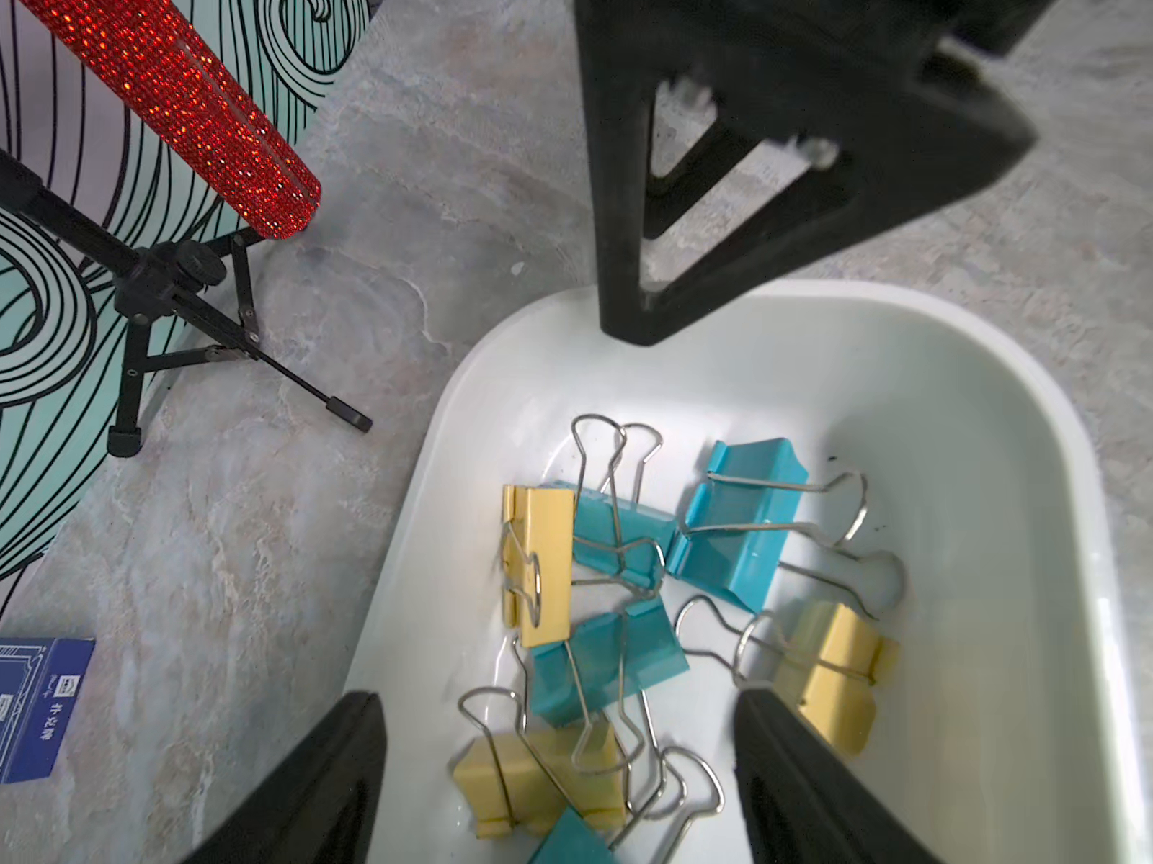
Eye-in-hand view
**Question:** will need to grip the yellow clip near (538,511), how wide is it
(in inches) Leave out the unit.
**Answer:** 1.0

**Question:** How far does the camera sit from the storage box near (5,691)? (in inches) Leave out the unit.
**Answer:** 9.6

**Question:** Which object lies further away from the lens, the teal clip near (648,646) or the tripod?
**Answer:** tripod

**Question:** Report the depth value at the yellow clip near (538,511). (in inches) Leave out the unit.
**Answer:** 7.0

